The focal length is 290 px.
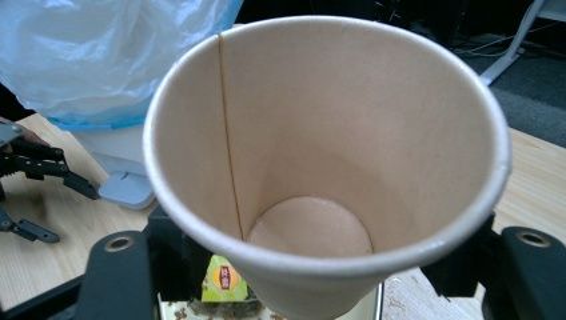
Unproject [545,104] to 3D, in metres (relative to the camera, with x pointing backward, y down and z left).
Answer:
(-1.391, -0.266, -1.268)

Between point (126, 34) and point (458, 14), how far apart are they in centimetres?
168.1

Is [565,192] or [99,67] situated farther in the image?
[565,192]

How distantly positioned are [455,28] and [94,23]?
1735 mm

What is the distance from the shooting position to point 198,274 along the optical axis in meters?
0.077

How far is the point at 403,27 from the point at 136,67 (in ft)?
6.922

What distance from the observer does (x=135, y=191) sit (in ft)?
1.083

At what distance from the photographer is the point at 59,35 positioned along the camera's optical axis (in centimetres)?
19.0

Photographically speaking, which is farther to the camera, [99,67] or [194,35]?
[194,35]

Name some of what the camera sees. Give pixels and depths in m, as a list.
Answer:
- small yellow-green packet [226,280]: 0.169 m

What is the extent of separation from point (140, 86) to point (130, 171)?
6.22 inches

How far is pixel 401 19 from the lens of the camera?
186.9cm

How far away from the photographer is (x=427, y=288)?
263mm

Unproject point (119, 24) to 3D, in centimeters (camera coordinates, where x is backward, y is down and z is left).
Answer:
(-19.6, -9.2, 11.1)

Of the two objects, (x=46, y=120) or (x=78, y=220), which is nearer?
(x=78, y=220)

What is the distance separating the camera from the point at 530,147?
1.209ft

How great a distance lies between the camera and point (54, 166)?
0.337m

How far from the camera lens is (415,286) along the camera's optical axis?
0.266m
